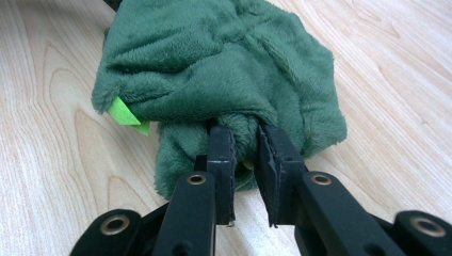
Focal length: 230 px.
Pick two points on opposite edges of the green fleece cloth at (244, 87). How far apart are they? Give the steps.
True size ≈ 12.1 cm
Opposite edges: (93, 105), (333, 77)
Apparent size = √((333 - 93)² + (105 - 77)²) = 242 px
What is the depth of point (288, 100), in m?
0.11
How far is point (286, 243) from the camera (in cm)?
13.0
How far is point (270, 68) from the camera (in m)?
0.11
